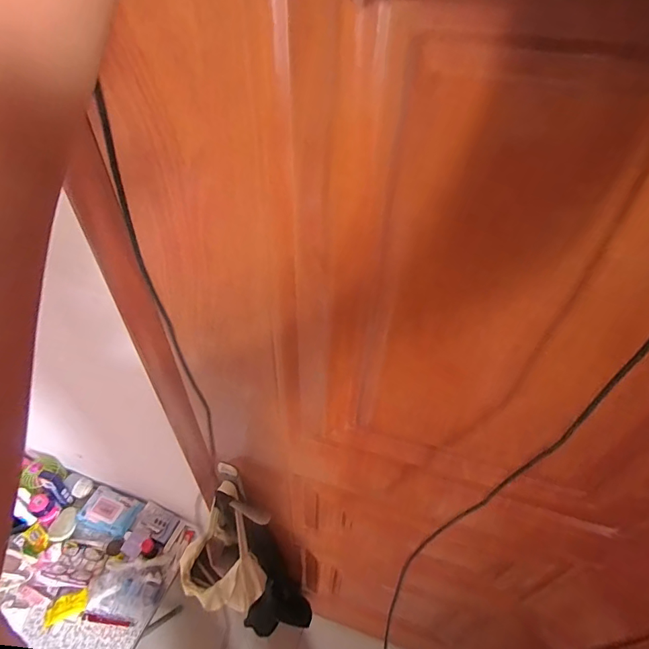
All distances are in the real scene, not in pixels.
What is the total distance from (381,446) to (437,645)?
931mm

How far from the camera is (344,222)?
1.148 feet

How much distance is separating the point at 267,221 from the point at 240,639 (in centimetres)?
147.5

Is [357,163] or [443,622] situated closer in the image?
[357,163]

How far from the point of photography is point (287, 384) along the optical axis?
0.54 metres

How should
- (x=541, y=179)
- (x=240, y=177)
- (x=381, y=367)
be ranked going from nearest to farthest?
(x=541, y=179), (x=240, y=177), (x=381, y=367)

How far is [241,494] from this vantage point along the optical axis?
809 mm

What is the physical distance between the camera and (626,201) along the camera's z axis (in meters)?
0.27

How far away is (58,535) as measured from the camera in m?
1.12

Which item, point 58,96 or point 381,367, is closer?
point 58,96

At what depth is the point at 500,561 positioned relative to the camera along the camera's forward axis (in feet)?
2.39

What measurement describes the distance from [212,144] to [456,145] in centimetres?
19.5

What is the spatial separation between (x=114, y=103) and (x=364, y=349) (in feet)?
1.10

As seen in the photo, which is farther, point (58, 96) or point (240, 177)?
point (240, 177)

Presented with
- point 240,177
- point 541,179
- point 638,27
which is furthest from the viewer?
point 240,177

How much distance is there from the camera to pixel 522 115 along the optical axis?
10.35 inches

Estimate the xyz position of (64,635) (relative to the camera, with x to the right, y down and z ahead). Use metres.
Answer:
(-0.636, 0.760, 0.970)

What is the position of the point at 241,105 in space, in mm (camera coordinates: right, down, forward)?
(-64, -169, 306)

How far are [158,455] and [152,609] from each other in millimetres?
384

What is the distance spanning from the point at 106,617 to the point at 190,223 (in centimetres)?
109.1

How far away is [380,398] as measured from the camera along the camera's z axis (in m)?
0.50

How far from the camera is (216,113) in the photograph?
1.029 feet

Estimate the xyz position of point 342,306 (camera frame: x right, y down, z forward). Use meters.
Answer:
(0.019, -0.019, 0.418)
